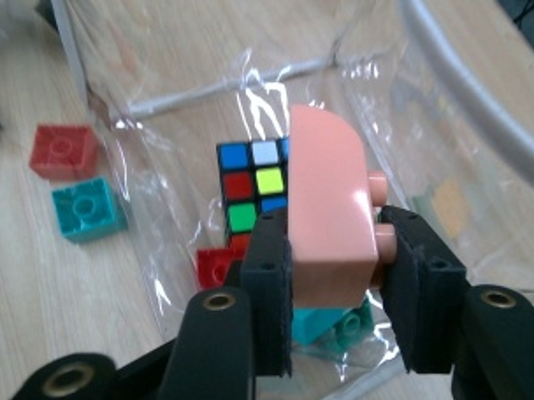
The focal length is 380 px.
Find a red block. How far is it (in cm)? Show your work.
Position in the image: (65, 144)
Edges: (61, 180), (65, 127)
Span in the image = √((65 - 61)² + (180 - 127)²) = 53 px
True span ≈ 3.4 cm
Distance = focal length × true span / span in the image = 380 × 3.4 / 53 = 24.4 cm
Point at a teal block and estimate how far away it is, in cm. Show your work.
Position in the image: (86, 209)
Edges: (79, 182), (96, 238)
Span in the image = √((96 - 79)² + (238 - 182)²) = 59 px
True span ≈ 3.6 cm
Distance = focal length × true span / span in the image = 380 × 3.6 / 59 = 23.2 cm
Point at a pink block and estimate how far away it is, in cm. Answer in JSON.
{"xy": [332, 195], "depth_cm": 9.0}
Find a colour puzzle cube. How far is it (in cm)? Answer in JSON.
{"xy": [252, 162], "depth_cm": 22.2}
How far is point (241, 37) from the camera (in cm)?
32.6
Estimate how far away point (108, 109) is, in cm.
23.6
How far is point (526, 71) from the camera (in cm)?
36.9
